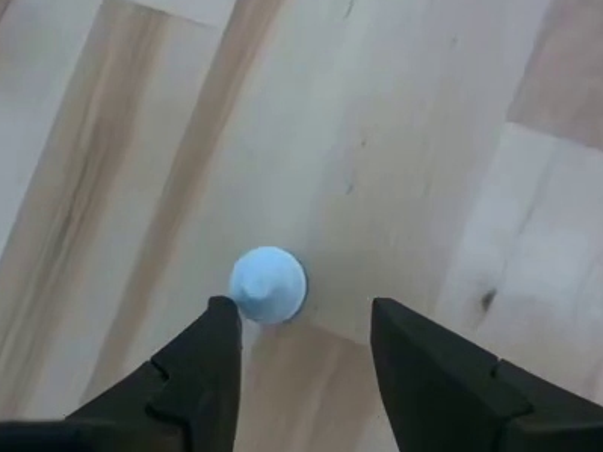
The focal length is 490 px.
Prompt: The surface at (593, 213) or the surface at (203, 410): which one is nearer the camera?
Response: the surface at (203, 410)

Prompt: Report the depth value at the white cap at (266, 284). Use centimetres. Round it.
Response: 13 cm

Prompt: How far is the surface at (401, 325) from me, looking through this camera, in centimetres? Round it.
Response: 9 cm

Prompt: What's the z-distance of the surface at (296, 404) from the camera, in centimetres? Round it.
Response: 14 cm

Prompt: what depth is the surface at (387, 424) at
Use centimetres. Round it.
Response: 14 cm

